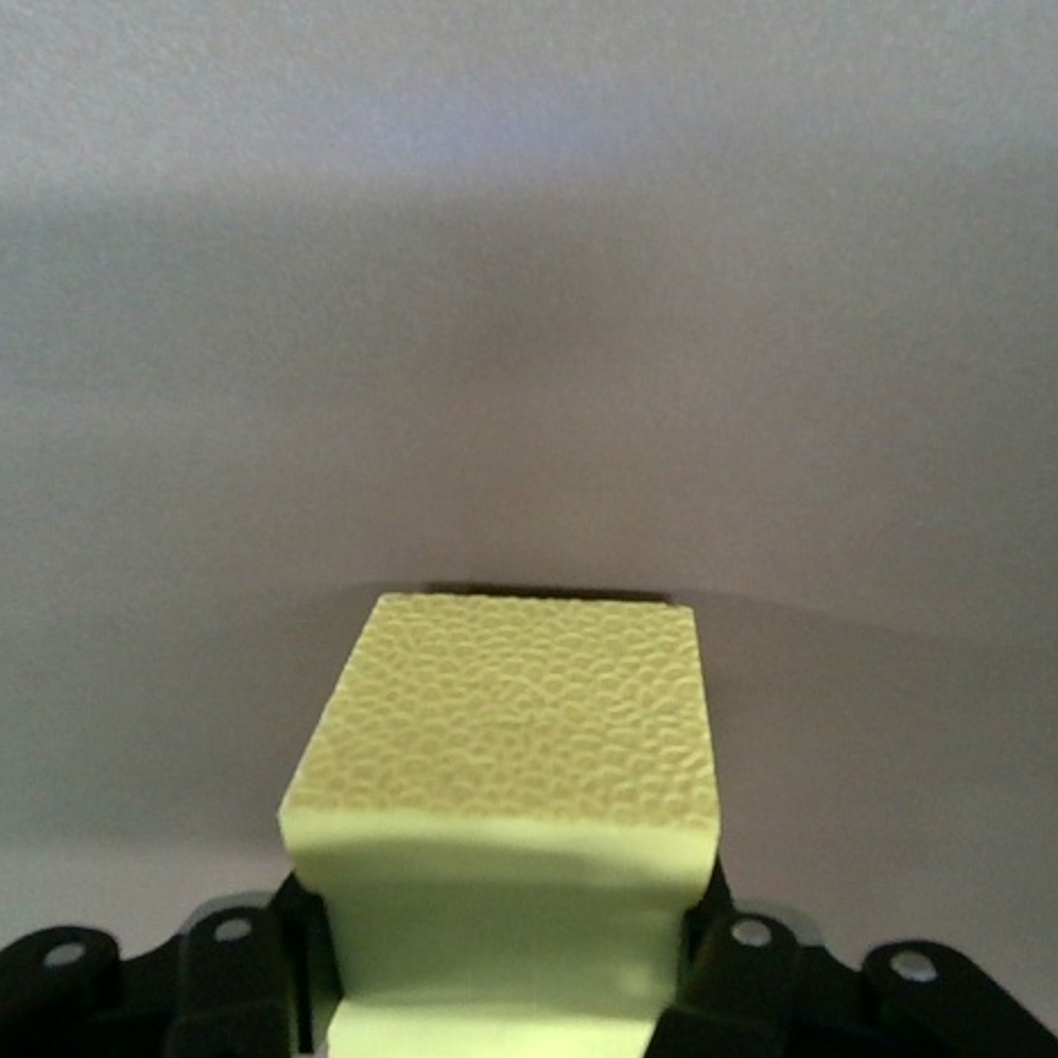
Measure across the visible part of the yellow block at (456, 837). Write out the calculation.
Physical size ≈ 5.7 cm
Edges: (283, 837), (717, 837)
Size in pixels = 717 − 283 = 434 px
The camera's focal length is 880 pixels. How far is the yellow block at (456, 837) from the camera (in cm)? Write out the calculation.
Depth = focal length × physical size ÷ size in pixels = 880 × 5.7 ÷ 434 = 11.6 cm
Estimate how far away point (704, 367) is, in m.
0.148
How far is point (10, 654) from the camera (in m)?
0.186
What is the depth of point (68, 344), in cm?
15.4
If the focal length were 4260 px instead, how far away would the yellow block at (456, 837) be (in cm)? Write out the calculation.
Depth = focal length × physical size ÷ size in pixels = 4260 × 5.7 ÷ 434 = 55.9 cm
